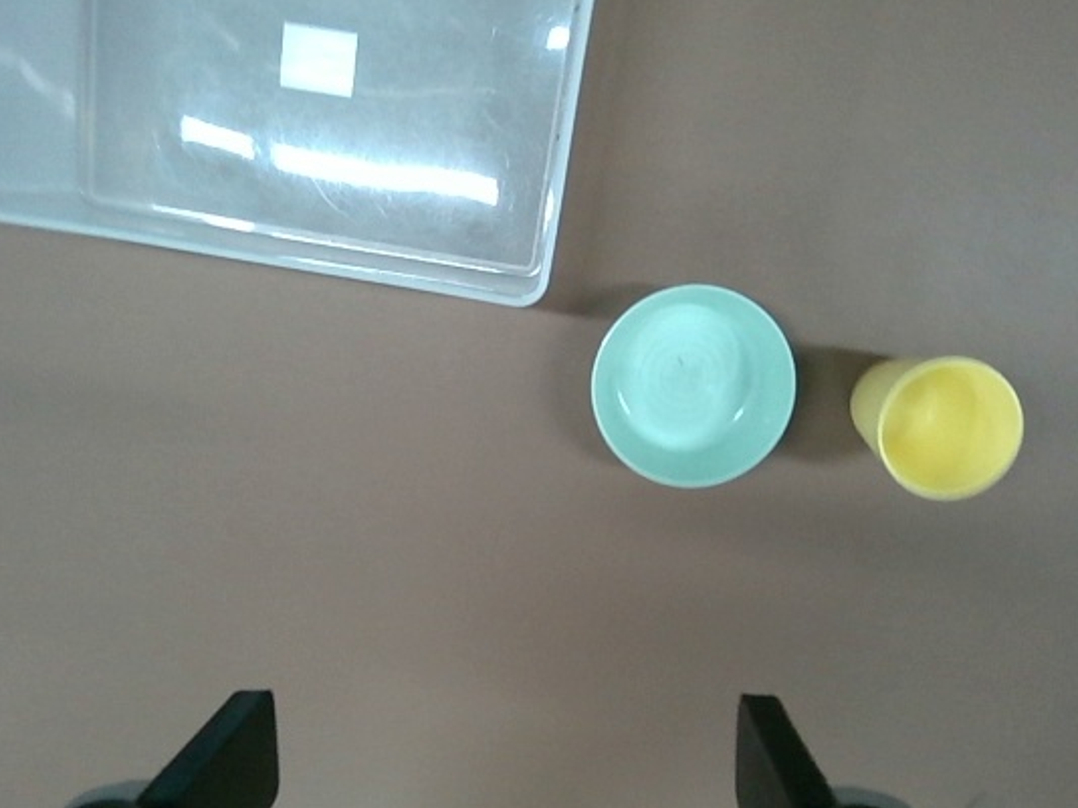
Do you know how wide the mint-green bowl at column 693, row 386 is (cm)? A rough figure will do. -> 12 cm
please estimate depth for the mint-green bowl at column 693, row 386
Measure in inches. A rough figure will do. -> 20 in
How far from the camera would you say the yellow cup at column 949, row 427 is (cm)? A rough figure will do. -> 47 cm
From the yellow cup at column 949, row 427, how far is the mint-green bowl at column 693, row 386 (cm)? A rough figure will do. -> 15 cm
